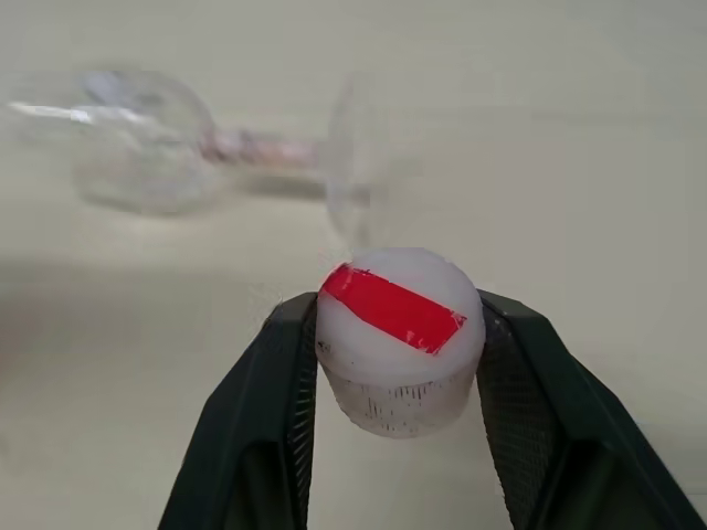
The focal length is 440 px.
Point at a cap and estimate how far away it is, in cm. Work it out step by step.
Position in the image: (398, 337)
Endpoints: (317, 317), (482, 317)
Apparent size = 482 - 317 = 165 px
Actual size: about 3.1 cm
Distance from the camera = focal length * actual size / apparent size = 440 * 3.1 / 165 = 8.3 cm
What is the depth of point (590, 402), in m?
0.061
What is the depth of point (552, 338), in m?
0.070
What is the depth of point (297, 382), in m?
0.065
